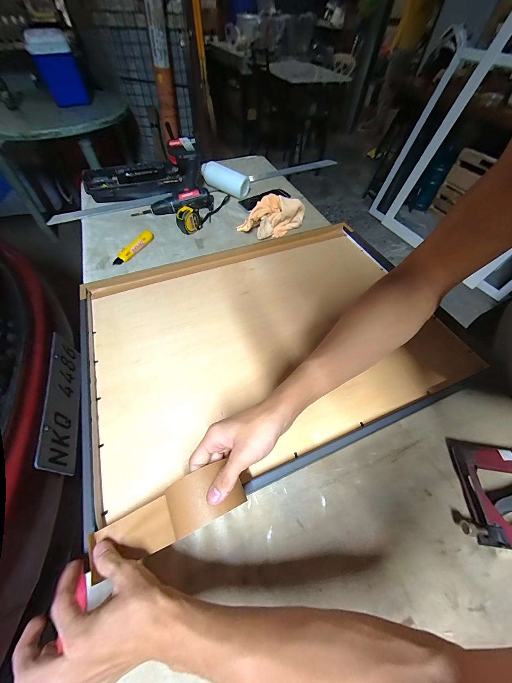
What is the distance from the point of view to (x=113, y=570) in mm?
252

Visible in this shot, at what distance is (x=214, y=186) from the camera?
0.84m

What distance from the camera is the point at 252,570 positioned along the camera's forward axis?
305 millimetres

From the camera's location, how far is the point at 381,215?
2.18 meters

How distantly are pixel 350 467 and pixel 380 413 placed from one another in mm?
102

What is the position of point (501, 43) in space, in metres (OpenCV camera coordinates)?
(1.370, -1.666, 1.366)

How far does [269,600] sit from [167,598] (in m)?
0.12

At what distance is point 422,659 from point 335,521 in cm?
17.0

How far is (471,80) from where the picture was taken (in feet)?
4.94

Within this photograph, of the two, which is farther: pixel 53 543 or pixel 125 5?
pixel 125 5

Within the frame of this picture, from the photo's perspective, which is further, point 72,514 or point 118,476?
point 72,514

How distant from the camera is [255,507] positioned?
34.3 cm

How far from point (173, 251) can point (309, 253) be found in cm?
37.4

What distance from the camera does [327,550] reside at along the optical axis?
317 millimetres

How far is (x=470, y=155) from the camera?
186.5cm

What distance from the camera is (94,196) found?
0.79 meters

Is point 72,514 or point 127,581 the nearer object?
point 127,581

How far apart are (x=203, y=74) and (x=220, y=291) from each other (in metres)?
2.06

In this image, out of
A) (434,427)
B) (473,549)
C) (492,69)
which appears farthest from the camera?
(492,69)

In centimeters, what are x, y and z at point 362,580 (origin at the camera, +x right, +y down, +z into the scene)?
(13.0, 29.4, 30.0)

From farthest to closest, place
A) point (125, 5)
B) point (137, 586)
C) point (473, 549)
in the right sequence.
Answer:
point (125, 5), point (473, 549), point (137, 586)

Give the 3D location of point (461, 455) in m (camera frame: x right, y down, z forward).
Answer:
(0.304, 0.168, 0.362)

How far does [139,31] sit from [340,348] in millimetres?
2234
